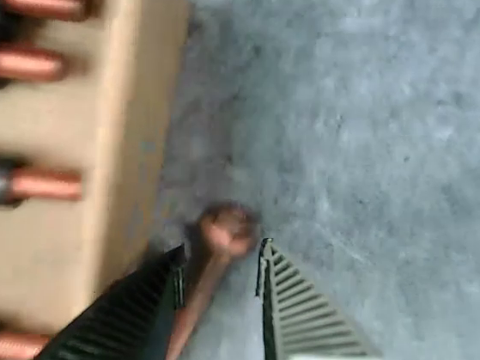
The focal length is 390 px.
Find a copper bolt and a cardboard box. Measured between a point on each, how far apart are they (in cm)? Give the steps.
Copper bolt: pixel (63, 5), depth ≈ 9.8 cm
Cardboard box: pixel (27, 265), depth ≈ 13.6 cm
Gap in the image plane ≈ 7.7 cm
Depth gap = 13.6 − 9.8 = 3.8 cm
Total distance = √(gap in the image plane² + depth gap²) = √(7.7² + 3.8²) = 8.6 cm
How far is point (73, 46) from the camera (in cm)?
10.8
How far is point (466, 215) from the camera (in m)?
0.113
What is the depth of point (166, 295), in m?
0.109
